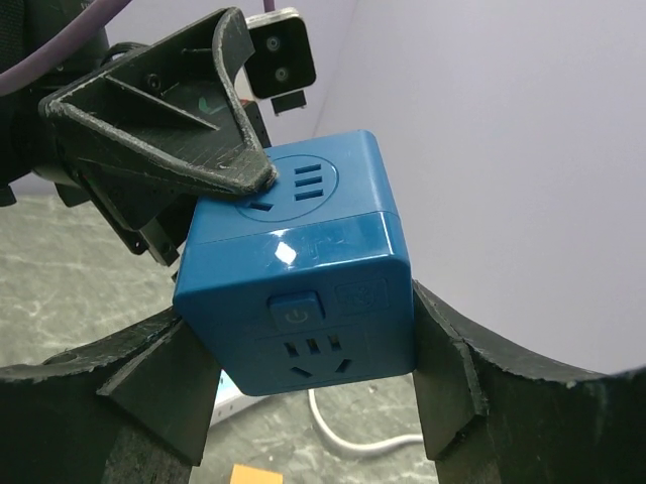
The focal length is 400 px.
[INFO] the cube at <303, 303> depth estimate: 9.7 cm
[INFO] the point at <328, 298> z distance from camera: 9.9 cm
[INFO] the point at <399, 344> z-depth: 11.5 cm
